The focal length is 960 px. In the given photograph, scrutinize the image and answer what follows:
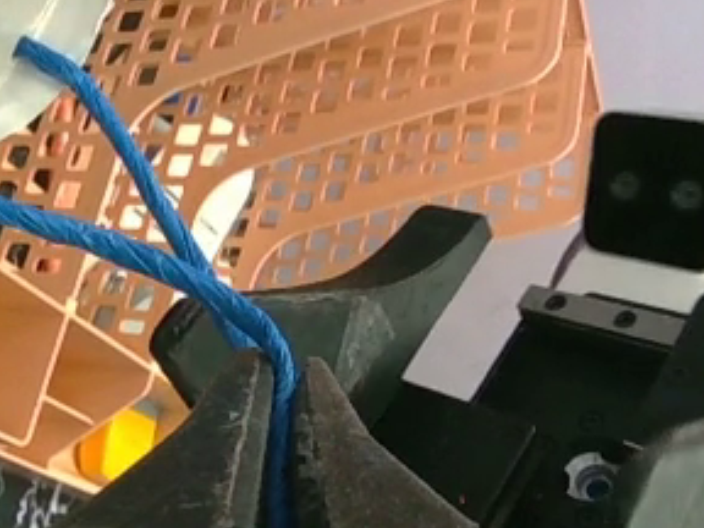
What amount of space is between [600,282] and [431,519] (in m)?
0.206

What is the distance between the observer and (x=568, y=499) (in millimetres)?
229

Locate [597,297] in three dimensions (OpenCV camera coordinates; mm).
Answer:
(66, 9, 262)

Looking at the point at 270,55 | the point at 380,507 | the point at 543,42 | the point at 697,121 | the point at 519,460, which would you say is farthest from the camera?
the point at 543,42

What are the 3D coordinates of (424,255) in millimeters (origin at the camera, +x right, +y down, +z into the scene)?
(19, -2, 254)

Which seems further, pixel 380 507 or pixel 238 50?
pixel 238 50

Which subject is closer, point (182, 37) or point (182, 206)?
point (182, 37)

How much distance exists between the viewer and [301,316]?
207 millimetres

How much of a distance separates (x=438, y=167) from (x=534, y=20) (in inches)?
4.58

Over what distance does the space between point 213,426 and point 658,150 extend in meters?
0.193

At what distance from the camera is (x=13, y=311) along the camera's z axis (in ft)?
1.364

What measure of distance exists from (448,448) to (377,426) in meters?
0.020

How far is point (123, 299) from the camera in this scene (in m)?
0.516

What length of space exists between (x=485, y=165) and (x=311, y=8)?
174mm

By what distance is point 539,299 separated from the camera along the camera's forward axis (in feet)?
0.861

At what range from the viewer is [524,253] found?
30.10 inches

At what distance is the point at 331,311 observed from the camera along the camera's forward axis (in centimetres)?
21.5

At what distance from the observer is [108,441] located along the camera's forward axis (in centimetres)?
52.9

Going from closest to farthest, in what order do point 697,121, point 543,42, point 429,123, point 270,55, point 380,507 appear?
point 380,507
point 697,121
point 270,55
point 543,42
point 429,123

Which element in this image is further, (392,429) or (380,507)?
(392,429)

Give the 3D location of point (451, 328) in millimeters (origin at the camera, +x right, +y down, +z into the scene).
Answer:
(79, 52, 785)

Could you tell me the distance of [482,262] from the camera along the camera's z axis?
0.778m

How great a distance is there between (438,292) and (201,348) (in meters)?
0.087
